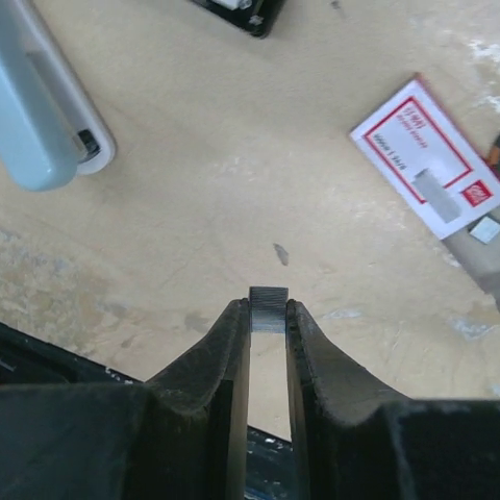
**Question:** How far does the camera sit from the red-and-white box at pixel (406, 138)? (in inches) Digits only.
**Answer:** 7.8

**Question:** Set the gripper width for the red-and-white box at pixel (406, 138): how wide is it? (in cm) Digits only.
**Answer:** 3.5

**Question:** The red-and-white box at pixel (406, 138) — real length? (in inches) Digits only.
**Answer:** 2.6

